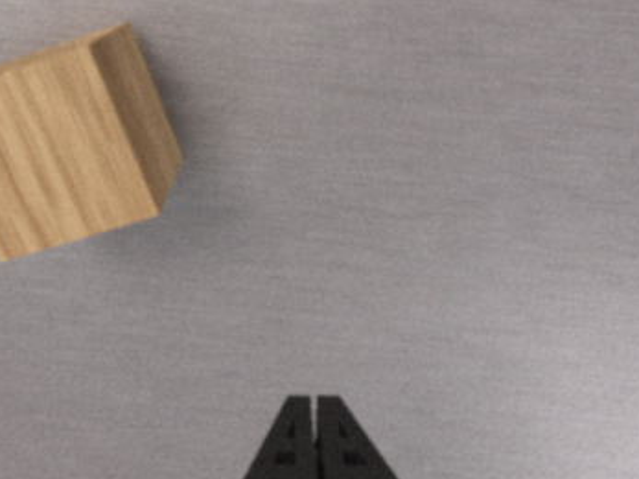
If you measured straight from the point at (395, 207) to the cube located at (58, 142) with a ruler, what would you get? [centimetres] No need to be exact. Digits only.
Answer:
9
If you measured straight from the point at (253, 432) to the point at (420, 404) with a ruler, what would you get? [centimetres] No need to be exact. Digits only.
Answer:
5
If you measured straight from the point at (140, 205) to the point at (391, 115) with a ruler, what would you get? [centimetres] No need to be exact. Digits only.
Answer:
7
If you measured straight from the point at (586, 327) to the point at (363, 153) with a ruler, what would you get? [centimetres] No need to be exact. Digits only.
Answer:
9
